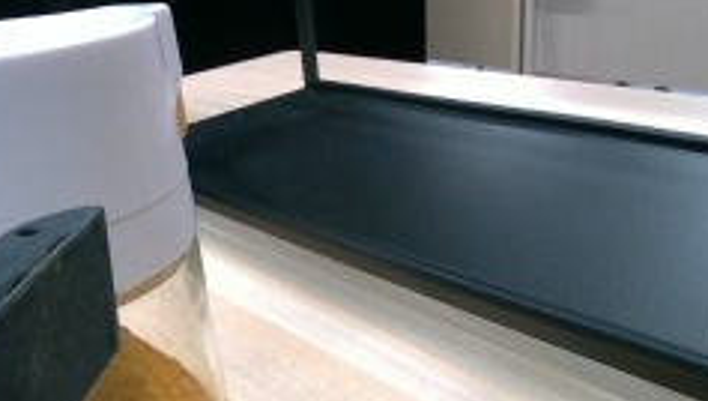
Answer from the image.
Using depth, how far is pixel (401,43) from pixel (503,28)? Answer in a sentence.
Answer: The distance is about 43 cm.
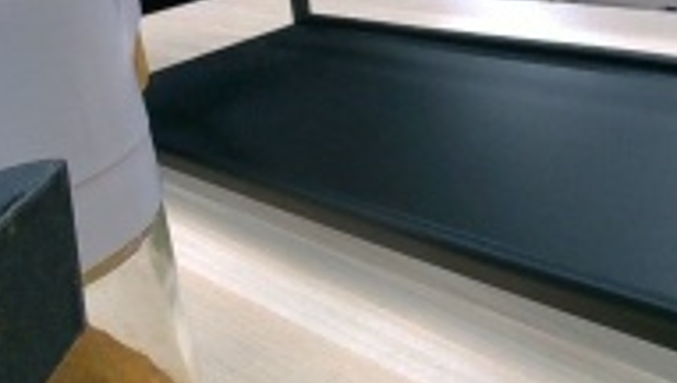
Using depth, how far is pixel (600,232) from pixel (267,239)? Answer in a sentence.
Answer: The distance is about 13 cm.
